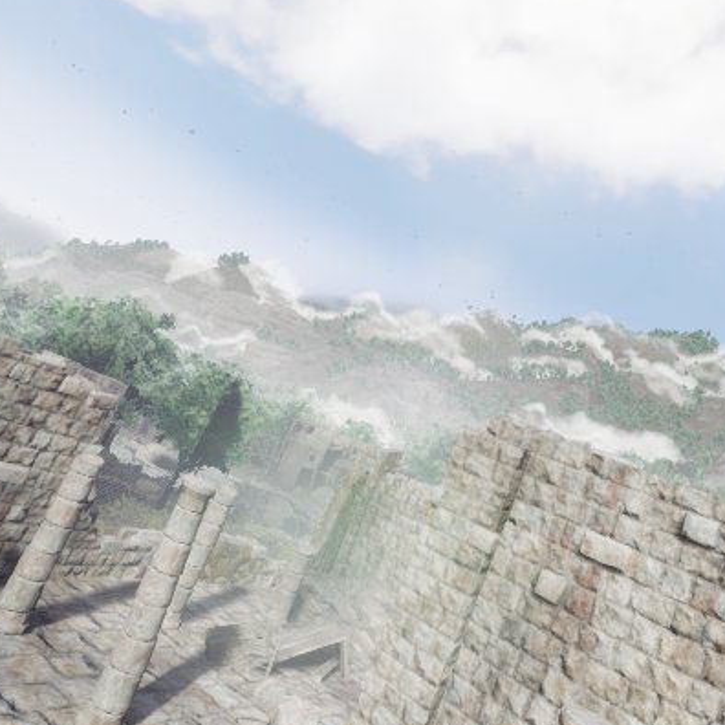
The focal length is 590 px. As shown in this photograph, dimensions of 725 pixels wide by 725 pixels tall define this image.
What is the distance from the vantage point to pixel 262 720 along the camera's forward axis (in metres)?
11.8

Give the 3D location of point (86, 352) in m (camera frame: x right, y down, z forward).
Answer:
(-15.95, -0.66, 37.45)

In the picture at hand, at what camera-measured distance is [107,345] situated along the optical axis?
126ft

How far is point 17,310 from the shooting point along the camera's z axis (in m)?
68.4

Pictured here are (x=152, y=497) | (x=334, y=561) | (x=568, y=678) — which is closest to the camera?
(x=568, y=678)

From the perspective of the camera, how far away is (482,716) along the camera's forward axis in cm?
916

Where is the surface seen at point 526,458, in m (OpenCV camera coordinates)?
(2.86, 1.65, 9.83)

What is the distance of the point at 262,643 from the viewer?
15.3 m

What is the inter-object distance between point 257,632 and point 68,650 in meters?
4.34

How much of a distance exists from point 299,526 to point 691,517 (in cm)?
6295

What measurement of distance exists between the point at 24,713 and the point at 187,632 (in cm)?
509

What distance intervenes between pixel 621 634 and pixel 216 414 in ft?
95.7

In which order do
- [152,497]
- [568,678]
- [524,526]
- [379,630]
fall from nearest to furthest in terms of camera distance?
[568,678]
[524,526]
[379,630]
[152,497]

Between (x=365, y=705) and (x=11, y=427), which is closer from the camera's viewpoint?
(x=365, y=705)

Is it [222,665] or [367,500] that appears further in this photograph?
[367,500]

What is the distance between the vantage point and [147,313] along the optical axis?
50952 mm

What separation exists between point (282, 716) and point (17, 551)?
9.62 m

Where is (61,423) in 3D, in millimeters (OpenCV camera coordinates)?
(-6776, 1388, 14726)

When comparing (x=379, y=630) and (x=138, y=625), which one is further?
(x=379, y=630)

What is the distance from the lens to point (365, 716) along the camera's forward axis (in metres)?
10.1

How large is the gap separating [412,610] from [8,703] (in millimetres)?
6284

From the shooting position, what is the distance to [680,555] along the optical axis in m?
8.18

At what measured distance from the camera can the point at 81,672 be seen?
1170 cm
